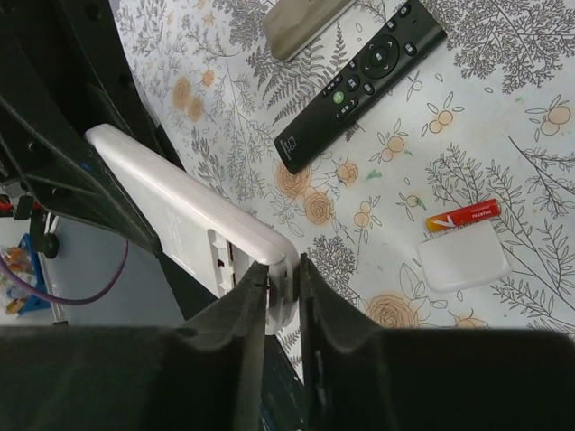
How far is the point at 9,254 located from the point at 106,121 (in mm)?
2429

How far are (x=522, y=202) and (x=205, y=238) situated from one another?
0.181 meters

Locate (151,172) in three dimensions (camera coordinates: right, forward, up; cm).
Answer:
(-5.8, 15.0, 1.8)

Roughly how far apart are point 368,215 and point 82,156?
19.1cm

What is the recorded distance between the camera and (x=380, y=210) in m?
0.263

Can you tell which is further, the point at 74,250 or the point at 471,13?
the point at 74,250

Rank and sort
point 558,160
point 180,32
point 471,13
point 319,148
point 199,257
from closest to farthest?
point 199,257 → point 558,160 → point 471,13 → point 319,148 → point 180,32

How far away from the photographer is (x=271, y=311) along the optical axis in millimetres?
128

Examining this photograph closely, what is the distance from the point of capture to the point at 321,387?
0.053 meters

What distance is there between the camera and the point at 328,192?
0.965ft

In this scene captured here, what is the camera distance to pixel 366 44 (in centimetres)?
26.0

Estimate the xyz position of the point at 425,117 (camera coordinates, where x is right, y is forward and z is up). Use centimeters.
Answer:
(9.4, 24.1, 6.7)

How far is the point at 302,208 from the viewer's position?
1.022 feet

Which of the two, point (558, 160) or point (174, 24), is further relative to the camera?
point (174, 24)

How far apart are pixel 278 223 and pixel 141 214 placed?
171mm

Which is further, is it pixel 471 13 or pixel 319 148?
pixel 319 148

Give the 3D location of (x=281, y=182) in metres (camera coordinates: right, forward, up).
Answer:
(-0.006, 0.328, 0.031)

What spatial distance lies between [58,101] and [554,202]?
270 mm

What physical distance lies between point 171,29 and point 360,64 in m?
0.311

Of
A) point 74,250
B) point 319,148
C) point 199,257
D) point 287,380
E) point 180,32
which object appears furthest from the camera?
point 74,250

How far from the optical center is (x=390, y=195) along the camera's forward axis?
25.8cm

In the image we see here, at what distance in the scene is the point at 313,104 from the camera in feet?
0.939

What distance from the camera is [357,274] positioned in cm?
27.5
